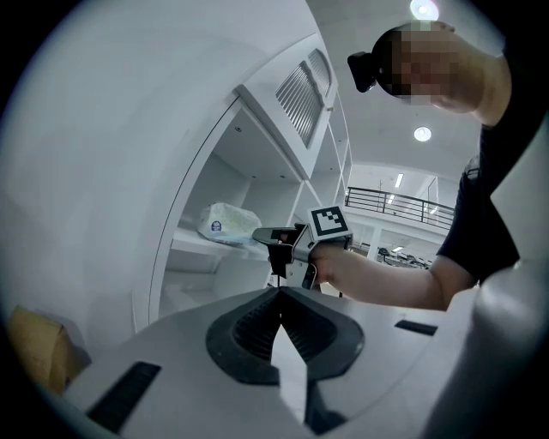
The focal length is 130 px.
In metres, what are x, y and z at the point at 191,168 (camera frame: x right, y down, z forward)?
(-0.113, -0.070, 0.149)

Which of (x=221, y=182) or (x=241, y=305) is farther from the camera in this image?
(x=221, y=182)

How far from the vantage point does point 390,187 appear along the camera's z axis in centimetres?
421.9

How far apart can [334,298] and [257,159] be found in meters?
0.351

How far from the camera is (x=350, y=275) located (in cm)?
17.8

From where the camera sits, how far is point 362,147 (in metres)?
4.080

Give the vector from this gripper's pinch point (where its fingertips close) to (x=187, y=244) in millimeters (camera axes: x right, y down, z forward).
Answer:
(-138, -18, 57)

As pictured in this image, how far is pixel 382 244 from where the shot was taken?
363.8cm

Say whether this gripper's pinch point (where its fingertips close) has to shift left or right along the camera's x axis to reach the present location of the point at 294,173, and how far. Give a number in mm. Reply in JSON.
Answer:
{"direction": "right", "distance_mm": 43}

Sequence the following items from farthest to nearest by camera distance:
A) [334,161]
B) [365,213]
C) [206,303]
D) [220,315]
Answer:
[365,213] → [334,161] → [206,303] → [220,315]

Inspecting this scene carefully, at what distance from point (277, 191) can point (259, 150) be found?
15.6 cm

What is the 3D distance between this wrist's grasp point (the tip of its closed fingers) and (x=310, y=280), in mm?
113

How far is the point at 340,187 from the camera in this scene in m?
0.908

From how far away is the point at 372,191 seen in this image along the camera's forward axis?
13.769ft

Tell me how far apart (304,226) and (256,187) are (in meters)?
0.317

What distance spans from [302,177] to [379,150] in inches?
227.39

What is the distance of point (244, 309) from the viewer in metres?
0.069

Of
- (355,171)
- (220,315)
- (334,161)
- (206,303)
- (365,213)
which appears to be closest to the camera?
(220,315)

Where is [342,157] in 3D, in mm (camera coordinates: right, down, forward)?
(446, -427, 763)

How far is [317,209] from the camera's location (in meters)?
0.225

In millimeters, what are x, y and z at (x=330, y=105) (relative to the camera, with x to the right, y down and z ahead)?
(218, -466, 393)

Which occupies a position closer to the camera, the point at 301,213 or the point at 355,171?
the point at 301,213

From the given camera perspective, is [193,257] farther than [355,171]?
No

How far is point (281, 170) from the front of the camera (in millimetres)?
347

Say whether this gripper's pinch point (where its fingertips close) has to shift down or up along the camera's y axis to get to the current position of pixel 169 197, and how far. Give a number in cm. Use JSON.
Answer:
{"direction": "up", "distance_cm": 8.3}

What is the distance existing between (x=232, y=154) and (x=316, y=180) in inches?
23.98

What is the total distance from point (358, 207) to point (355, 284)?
5387 millimetres
